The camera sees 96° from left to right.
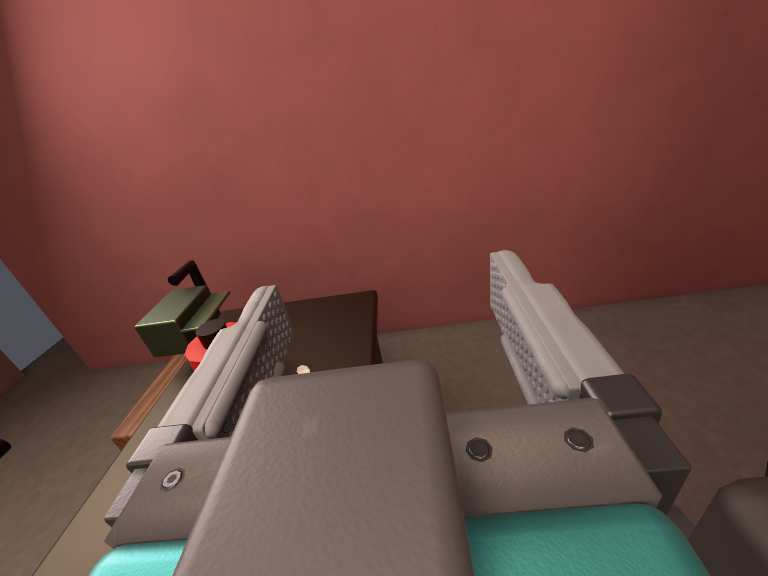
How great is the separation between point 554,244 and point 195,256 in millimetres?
1881

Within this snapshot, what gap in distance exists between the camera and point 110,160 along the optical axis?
1.565 metres

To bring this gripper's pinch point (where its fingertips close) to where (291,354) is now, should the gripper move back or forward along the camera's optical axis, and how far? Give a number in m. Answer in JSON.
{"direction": "forward", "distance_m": 0.973}

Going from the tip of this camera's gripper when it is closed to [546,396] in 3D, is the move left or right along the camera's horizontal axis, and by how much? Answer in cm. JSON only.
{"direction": "right", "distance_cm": 4.7}

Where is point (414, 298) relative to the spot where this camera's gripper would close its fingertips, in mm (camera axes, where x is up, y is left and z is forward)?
(-57, -173, 1790)

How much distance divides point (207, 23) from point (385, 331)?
1.631m

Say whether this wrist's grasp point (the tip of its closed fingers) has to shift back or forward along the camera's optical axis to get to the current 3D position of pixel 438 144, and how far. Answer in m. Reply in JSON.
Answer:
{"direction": "forward", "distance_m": 1.374}

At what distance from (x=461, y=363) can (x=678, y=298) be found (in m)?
1.302

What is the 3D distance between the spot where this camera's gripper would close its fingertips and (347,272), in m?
1.718

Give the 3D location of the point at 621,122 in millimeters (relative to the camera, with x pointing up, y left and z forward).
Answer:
(717, -1030, 1488)

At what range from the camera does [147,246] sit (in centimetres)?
178.3

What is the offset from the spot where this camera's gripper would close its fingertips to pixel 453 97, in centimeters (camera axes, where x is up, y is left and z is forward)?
(80.2, -29.1, 128.0)

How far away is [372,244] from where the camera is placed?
1778 mm

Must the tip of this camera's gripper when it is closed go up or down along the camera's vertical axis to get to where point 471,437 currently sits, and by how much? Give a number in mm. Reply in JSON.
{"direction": "down", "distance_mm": 26}

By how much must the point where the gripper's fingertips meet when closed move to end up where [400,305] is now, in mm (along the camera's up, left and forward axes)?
(-97, -94, 1814)

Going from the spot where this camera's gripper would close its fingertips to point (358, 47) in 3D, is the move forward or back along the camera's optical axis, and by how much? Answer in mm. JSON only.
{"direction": "forward", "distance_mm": 1192}

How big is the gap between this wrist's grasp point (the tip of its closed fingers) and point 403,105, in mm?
1512

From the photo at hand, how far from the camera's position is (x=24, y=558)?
1.269 metres

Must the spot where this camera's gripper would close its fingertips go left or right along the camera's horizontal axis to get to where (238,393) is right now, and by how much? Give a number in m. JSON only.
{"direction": "left", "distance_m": 0.048}

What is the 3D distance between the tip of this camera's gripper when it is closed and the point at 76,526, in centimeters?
102.6
